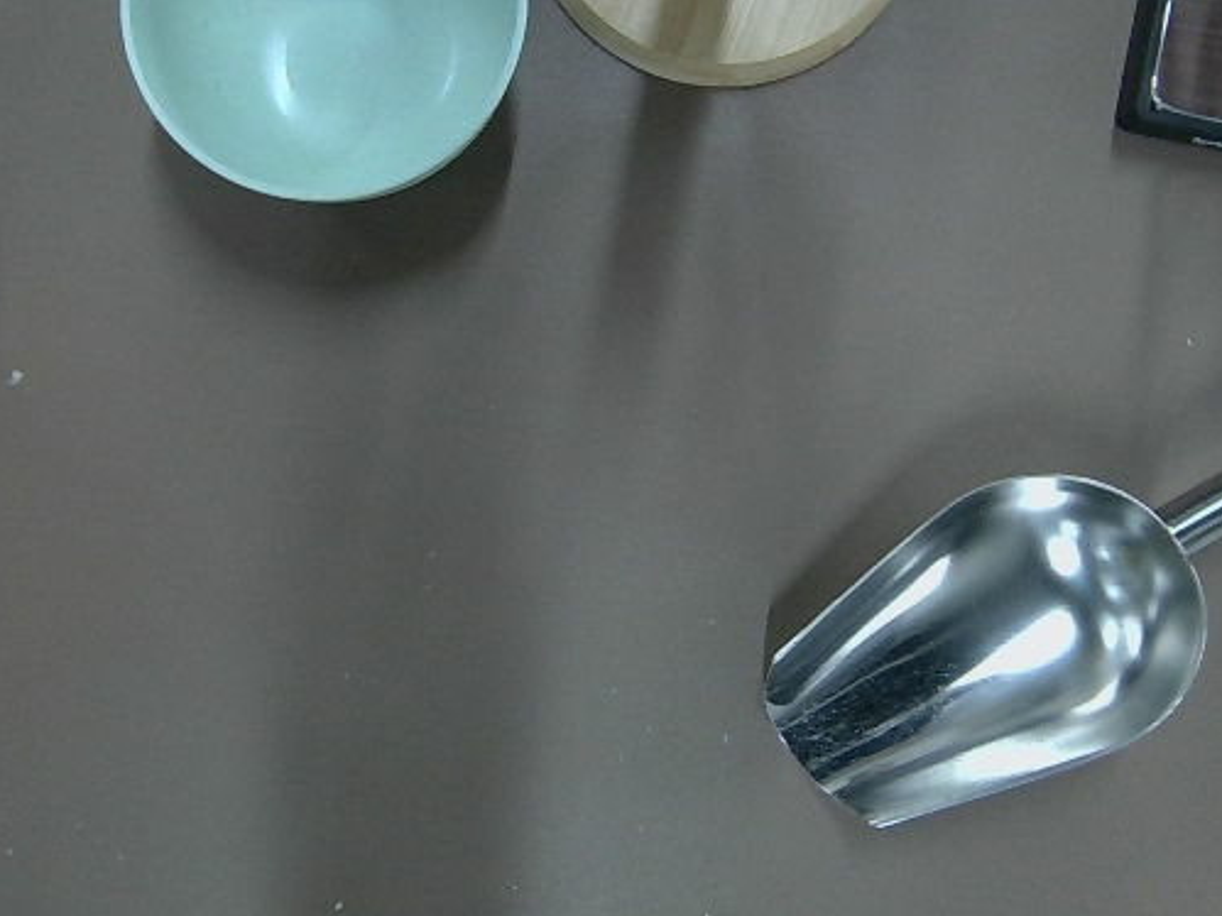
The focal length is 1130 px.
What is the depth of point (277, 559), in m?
0.42
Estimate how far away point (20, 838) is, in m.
0.41
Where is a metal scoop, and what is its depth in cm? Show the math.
Location: (995, 650)
Endpoints: (1039, 477), (1130, 743)
Apparent span = sqrt((1130 - 1039)**2 + (743 - 477)**2) = 281 px
Actual span ~ 9.2 cm
Depth = focal length * actual span / apparent span = 1130 * 9.2 / 281 = 37.0 cm
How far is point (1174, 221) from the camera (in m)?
0.42
